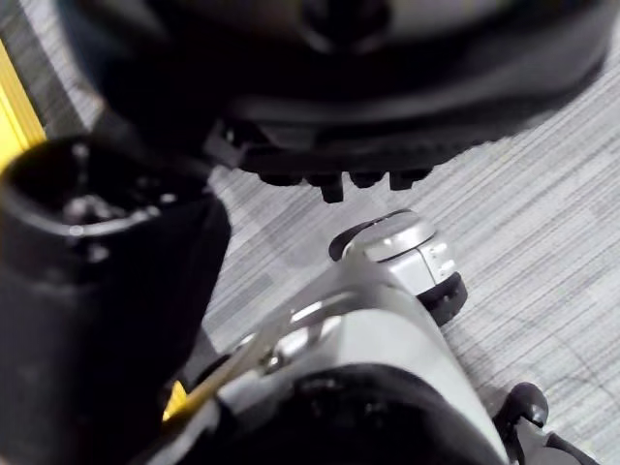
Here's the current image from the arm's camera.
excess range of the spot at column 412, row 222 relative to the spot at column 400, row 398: 8.4 inches
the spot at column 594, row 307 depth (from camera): 21.6 inches
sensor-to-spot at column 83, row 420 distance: 1.7 inches
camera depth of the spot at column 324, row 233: 25.3 inches
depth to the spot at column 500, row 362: 22.9 inches
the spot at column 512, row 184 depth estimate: 22.3 inches
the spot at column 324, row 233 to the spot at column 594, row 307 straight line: 21.1 inches
